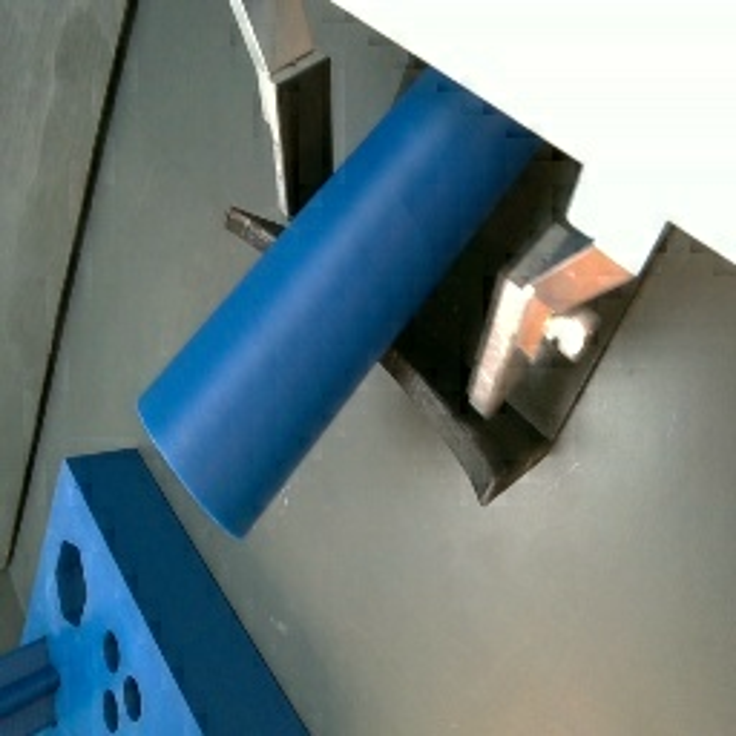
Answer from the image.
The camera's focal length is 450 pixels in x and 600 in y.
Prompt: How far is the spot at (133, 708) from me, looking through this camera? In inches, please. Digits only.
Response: 10.1

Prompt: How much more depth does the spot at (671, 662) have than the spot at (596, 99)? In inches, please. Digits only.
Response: 3.5

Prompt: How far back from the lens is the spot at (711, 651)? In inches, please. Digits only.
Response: 5.8

